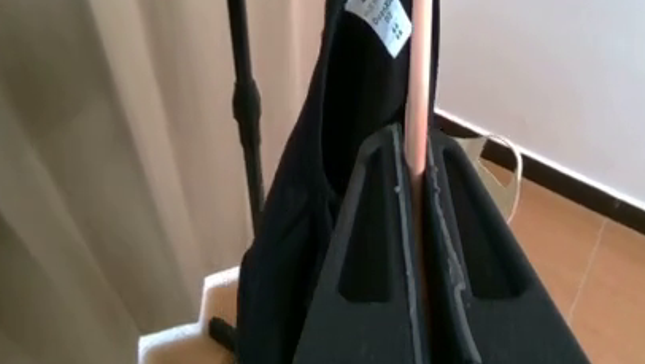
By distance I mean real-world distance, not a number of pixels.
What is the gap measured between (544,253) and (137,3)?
4.044 feet

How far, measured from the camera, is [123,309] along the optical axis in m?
1.169

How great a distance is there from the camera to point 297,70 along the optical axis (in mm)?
1141

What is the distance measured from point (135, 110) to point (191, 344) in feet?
2.278

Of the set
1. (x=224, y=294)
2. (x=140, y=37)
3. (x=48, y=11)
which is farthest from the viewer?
(x=224, y=294)

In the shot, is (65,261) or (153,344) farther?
(153,344)

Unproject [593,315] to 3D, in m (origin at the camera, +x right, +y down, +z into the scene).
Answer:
(0.721, 0.356, 1.322)

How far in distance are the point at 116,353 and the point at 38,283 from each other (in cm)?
33.5

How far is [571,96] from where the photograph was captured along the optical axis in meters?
1.373

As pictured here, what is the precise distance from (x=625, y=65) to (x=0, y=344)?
4.728 ft

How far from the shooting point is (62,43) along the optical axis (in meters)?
0.714

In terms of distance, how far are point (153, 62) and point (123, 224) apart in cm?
30.7

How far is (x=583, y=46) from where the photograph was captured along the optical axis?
4.159ft

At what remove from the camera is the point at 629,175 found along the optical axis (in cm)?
140.8

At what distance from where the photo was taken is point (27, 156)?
31.80 inches

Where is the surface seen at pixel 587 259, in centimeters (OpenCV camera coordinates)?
(76.9, 22.7, 144.4)

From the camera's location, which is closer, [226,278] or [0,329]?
[0,329]

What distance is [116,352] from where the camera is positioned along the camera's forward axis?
3.683 ft

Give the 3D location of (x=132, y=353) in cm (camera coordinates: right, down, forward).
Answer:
(-42.2, 38.4, 121.4)

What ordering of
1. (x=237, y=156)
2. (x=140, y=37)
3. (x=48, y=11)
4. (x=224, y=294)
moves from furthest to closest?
1. (x=224, y=294)
2. (x=237, y=156)
3. (x=140, y=37)
4. (x=48, y=11)

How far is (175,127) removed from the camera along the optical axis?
1.031m

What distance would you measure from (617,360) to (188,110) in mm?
1168

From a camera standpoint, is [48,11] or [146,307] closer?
[48,11]
